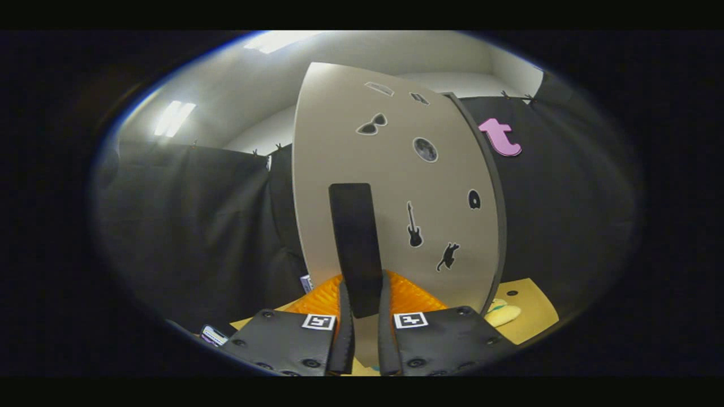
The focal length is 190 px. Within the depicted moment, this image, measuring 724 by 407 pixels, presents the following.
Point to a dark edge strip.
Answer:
(501,203)

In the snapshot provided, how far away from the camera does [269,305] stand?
1085 mm

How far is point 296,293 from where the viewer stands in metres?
1.24

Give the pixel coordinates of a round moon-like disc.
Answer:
(424, 149)

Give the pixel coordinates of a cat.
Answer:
(449, 256)

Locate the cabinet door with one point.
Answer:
(396, 186)

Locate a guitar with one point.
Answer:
[415,239]

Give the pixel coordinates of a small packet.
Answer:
[214, 334]

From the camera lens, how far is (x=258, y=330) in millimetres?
51
